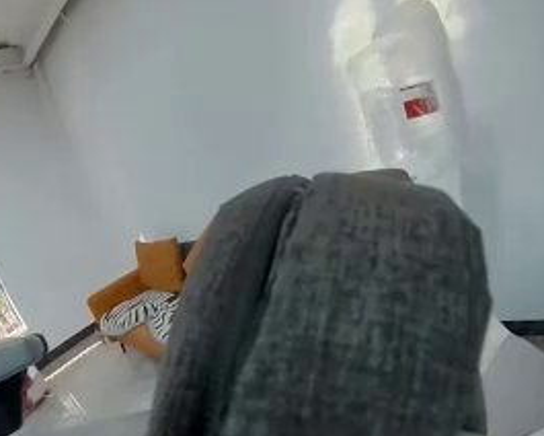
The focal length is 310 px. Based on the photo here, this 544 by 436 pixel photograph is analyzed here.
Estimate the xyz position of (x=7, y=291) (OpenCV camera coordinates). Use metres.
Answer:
(-2.199, 0.582, 2.073)

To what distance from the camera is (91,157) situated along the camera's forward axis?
238.8 centimetres

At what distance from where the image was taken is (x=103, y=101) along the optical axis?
205.9cm

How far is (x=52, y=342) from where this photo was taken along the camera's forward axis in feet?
7.45

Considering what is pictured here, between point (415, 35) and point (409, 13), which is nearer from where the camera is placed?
point (415, 35)

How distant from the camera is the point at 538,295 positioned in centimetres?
105.1

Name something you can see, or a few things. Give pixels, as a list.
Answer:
- grey fabric (333, 358)

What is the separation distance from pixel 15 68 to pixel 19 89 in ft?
0.64

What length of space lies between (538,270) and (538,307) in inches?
7.26

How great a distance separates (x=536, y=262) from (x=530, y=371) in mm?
572

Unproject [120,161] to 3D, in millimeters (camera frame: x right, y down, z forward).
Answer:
(-1136, -431, 2184)

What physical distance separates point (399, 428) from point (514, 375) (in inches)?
37.48

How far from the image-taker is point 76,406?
1632 millimetres

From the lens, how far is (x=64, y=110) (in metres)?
2.39

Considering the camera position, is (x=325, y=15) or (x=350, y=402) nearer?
(x=350, y=402)

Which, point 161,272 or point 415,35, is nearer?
point 415,35

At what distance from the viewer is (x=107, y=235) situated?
268.1 cm

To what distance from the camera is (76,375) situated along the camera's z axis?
1.97 meters
